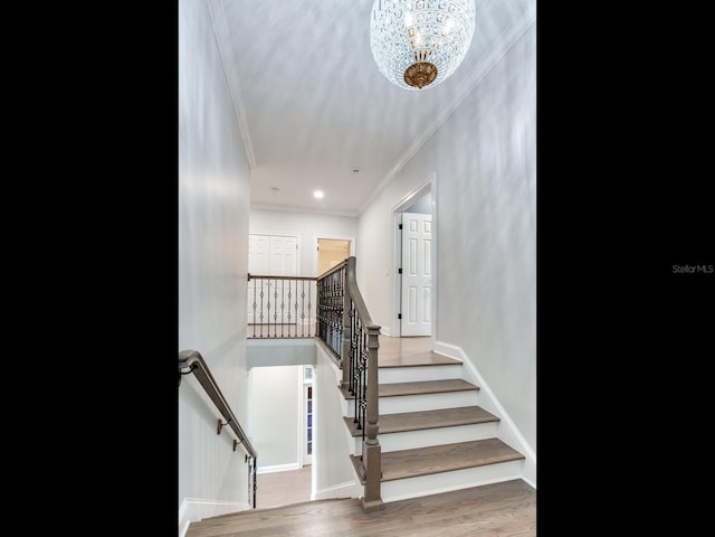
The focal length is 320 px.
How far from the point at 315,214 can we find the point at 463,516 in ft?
18.9

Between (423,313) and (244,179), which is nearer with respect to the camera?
(244,179)

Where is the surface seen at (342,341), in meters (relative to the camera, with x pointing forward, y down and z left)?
(2.83, 0.65, 0.13)

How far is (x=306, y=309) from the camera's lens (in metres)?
6.92

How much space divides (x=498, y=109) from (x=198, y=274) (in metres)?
2.41

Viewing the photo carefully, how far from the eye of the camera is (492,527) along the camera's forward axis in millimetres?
1662

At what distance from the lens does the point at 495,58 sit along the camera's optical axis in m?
2.42

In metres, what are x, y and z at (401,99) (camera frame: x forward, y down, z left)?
(3.02, -1.59, -0.42)

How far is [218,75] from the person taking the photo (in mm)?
2279

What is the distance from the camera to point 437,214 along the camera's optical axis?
3.38m

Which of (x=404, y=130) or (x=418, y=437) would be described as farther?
(x=404, y=130)

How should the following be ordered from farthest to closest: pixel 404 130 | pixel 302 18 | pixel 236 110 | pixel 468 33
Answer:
pixel 404 130 → pixel 236 110 → pixel 302 18 → pixel 468 33

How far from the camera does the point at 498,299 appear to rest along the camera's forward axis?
2.41 metres

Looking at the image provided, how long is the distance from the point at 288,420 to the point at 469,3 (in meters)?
8.16

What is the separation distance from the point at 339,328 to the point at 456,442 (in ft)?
4.85

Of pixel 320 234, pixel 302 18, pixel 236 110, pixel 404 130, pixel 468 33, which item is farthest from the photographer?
pixel 320 234

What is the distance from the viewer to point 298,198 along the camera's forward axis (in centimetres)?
598

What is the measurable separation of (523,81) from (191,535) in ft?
10.7

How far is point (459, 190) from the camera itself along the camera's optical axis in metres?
2.99

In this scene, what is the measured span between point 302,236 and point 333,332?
3.44 m

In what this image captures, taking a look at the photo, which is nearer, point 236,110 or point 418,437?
point 418,437

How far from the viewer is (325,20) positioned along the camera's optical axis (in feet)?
6.98

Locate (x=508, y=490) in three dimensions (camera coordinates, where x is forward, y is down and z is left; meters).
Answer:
(2.00, 1.39, -0.95)
